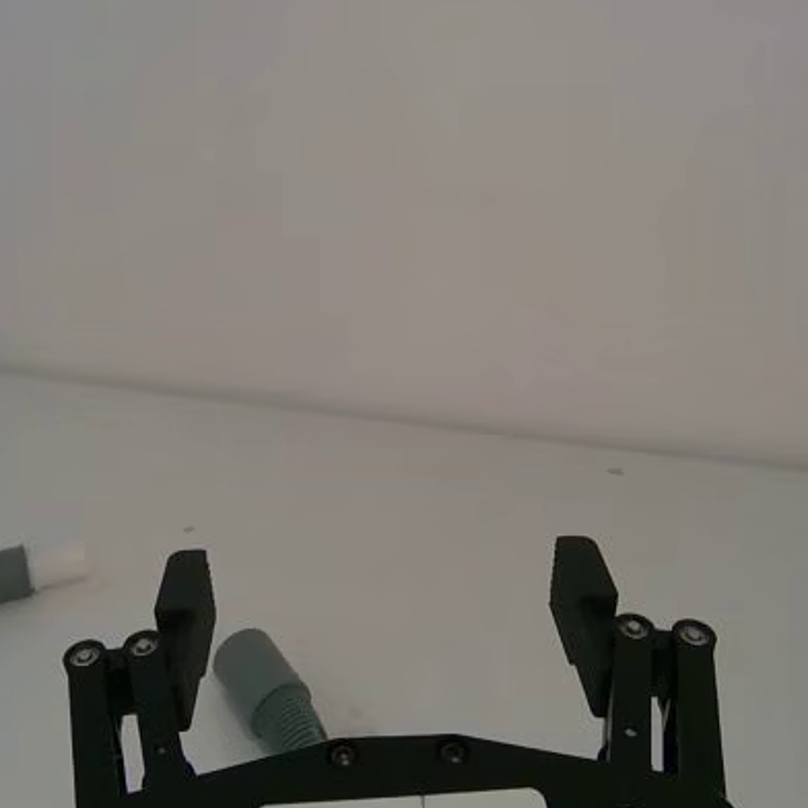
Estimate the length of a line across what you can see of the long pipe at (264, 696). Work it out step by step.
Actual size: about 3.0 cm
Opposite edges: (236, 715), (298, 674)
Size in pixels = sqrt((298 - 236)^2 + (715 - 674)^2) = 74 px
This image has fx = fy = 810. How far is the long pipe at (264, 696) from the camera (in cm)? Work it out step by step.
Depth = focal length * actual size / size in pixels = 810 * 3.0 / 74 = 32.8 cm
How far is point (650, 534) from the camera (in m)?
0.473
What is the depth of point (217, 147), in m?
0.533
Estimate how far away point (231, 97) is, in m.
0.514
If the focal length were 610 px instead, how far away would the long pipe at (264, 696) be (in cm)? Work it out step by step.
Depth = focal length * actual size / size in pixels = 610 * 3.0 / 74 = 24.7 cm
